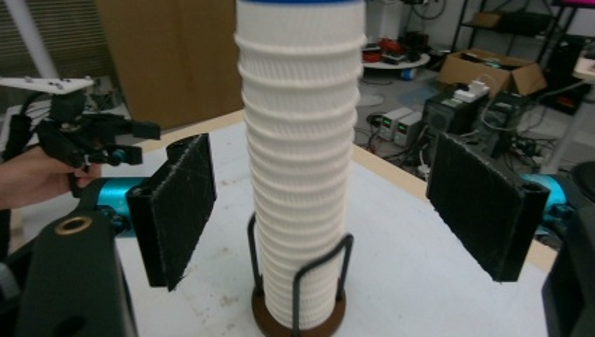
**Is the camera more than 40 cm away from the ribbed cups at x=301, y=162? Answer yes or no.**
No

**What's the camera depth reading for the point at x=428, y=281?**
37.1 cm

**What's the depth to the point at x=256, y=284?**
33.2 cm

**What distance separates the point at x=465, y=69 from the camera?**
235.4 cm

**Which is the more faraway one, the point at x=121, y=131 or the point at x=503, y=114?**
The point at x=503, y=114

**depth from camera for the point at x=211, y=14**
180.7 cm

